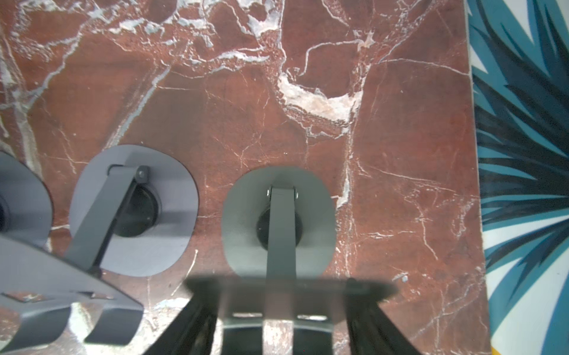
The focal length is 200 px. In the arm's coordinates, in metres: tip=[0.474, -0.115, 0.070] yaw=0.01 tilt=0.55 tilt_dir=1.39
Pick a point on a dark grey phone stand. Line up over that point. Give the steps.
Dark grey phone stand: pixel (135, 181)
Going straight down, the gripper lands at: (280, 288)
Error right in the image ≈ -0.090 m
Error up in the image ≈ 0.049 m
Image right, in the arm's axes = (cos(yaw), sin(yaw)) = (cos(0.01), sin(0.01)) = (1.000, 0.010)
Image up, in the arm's axes = (-sin(yaw), cos(yaw)) = (-0.010, 1.000)
Move = error right × image right + error up × image up = -0.090 × (1.000, 0.010) + 0.049 × (-0.010, 1.000) = (-0.090, 0.048) m
Goal = tip + move = (0.474, -0.115) + (-0.090, 0.048) = (0.384, -0.067) m
Length of the move = √((-0.090)² + 0.048²) = 0.102 m
Lined up already (within 0.02 m)? 0.102 ≥ 0.02, so no
